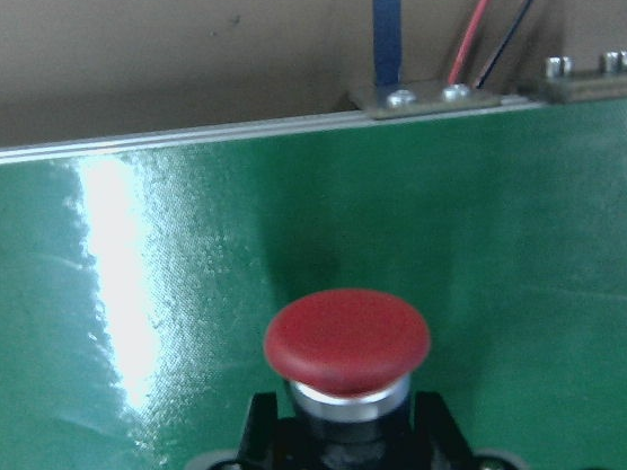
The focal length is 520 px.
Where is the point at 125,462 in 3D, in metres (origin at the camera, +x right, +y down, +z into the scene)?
(-0.063, 0.077, 0.176)

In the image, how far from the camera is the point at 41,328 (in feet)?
0.525

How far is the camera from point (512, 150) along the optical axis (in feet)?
0.459

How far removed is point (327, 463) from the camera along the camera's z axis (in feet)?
0.419

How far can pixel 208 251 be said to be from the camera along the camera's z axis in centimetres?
15.1

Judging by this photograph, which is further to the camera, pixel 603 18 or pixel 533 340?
pixel 603 18

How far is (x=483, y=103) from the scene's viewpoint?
0.444 feet

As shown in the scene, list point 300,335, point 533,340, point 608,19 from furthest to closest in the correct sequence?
point 608,19 > point 533,340 > point 300,335

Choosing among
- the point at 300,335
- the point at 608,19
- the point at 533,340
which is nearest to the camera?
the point at 300,335

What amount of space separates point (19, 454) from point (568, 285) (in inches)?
7.31

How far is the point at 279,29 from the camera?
19.4cm

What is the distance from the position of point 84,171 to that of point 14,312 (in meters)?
0.052

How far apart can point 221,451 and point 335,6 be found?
0.161m

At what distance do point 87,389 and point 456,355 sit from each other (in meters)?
0.117

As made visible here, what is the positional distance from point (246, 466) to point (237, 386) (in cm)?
5.3

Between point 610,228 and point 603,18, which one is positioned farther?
point 603,18

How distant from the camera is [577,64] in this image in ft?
0.646

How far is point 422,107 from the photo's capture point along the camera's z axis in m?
0.136

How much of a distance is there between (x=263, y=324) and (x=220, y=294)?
0.63 inches

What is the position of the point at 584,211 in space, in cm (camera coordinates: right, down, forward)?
(7.5, -0.7, 14.6)

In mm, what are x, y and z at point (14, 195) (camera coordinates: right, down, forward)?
(-84, -11, 146)

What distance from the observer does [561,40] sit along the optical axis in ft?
0.637
